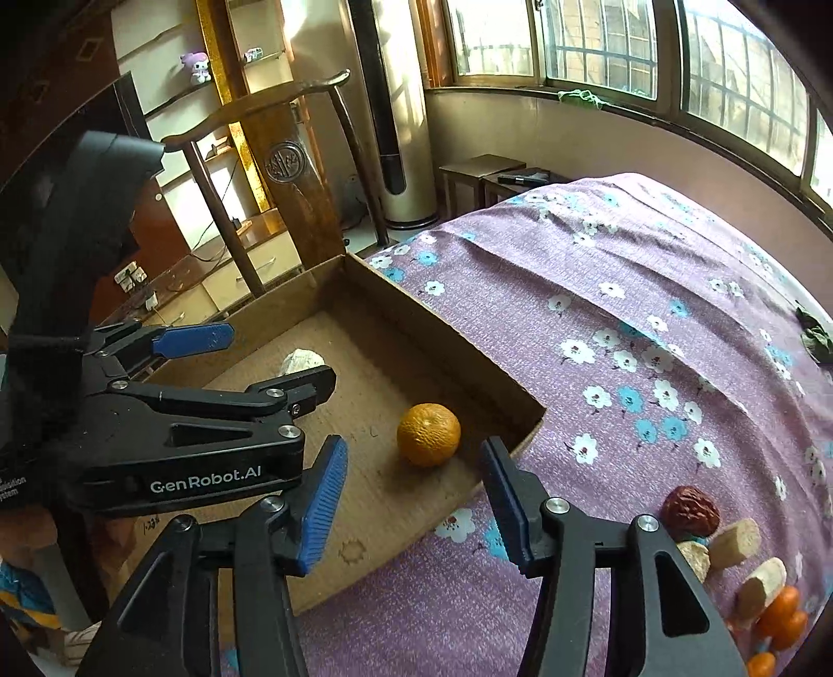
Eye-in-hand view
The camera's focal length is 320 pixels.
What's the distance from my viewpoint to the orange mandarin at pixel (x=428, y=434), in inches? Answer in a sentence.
Relative to the camera, the orange mandarin at pixel (x=428, y=434) sits at a depth of 6.2 in.
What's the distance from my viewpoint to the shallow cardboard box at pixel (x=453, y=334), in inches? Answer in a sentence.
Relative to the camera, the shallow cardboard box at pixel (x=453, y=334) sits at a depth of 7.3 in.
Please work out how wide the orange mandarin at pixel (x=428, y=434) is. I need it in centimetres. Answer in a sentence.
The orange mandarin at pixel (x=428, y=434) has a width of 3.4 cm.
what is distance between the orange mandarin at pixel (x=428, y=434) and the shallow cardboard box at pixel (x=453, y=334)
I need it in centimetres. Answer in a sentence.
Taking depth into account, the orange mandarin at pixel (x=428, y=434) and the shallow cardboard box at pixel (x=453, y=334) are 6.1 cm apart.
